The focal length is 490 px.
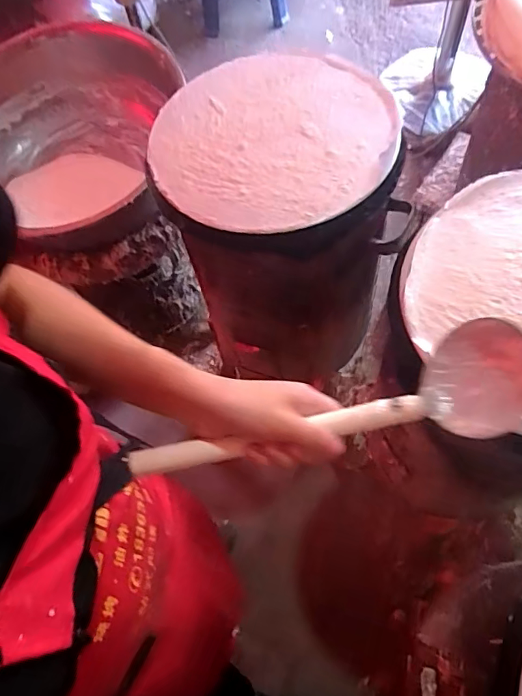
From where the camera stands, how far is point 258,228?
2.278 feet

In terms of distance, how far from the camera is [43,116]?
1213 millimetres

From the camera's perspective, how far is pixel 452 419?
39.4cm

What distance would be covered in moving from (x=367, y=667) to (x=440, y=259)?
995mm

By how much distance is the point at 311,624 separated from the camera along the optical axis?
118.0cm

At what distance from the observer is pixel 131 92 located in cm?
117.2

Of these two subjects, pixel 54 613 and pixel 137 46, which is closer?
pixel 54 613

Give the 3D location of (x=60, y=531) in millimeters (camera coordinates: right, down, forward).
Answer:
(-118, 108, 280)

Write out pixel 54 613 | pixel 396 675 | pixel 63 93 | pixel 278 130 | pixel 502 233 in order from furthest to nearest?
1. pixel 63 93
2. pixel 396 675
3. pixel 278 130
4. pixel 502 233
5. pixel 54 613

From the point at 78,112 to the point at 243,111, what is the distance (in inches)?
24.01

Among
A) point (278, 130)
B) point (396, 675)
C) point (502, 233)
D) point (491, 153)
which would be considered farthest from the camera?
point (396, 675)

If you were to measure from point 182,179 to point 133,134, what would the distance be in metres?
0.52

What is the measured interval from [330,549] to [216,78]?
3.725ft

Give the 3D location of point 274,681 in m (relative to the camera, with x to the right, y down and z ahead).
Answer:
(0.033, 0.794, 1.089)

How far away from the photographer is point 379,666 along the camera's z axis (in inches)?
43.16

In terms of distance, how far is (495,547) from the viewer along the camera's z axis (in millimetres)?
1203

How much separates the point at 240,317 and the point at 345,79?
0.42 metres

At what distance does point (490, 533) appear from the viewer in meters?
1.21

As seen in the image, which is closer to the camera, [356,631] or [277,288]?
[277,288]

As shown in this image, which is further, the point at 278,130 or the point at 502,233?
the point at 278,130

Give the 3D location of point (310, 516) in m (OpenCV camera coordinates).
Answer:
(0.144, 0.486, 1.360)

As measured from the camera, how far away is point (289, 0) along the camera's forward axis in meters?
2.33

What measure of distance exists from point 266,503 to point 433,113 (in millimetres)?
1468
